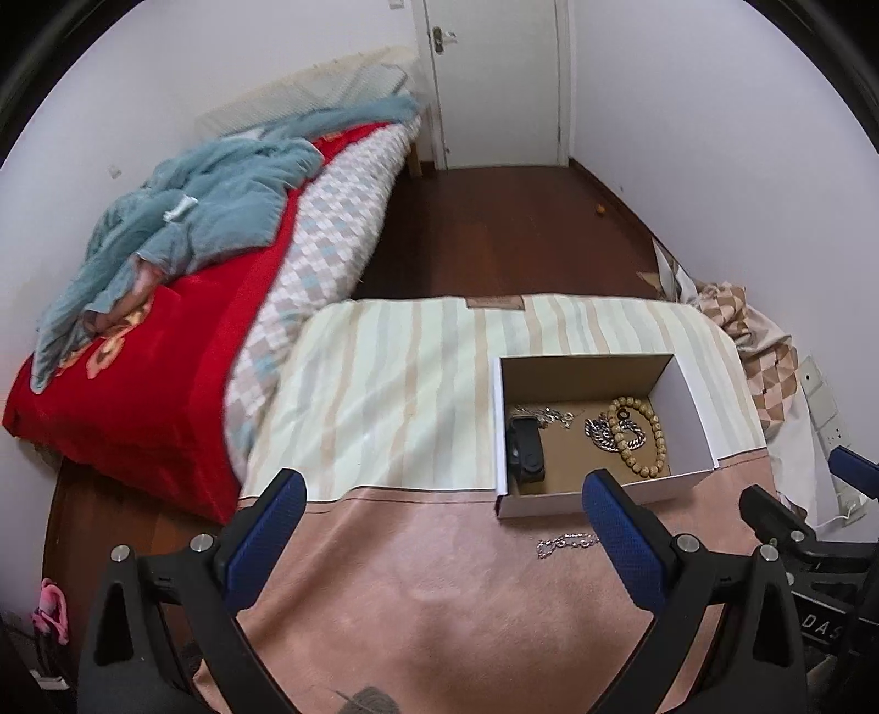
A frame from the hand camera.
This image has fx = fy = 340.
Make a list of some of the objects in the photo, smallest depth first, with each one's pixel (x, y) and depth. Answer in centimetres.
1. silver chain bracelet: [544, 548]; 24.4 cm
2. black watch: [524, 452]; 24.4 cm
3. silver chain bracelet: [599, 430]; 30.2 cm
4. white cardboard box: [588, 384]; 30.3 cm
5. beaded bracelet: [619, 404]; 31.0 cm
6. bed: [169, 403]; 31.7 cm
7. silver chain bracelet: [545, 416]; 32.0 cm
8. checkered cloth: [340, 215]; 62.9 cm

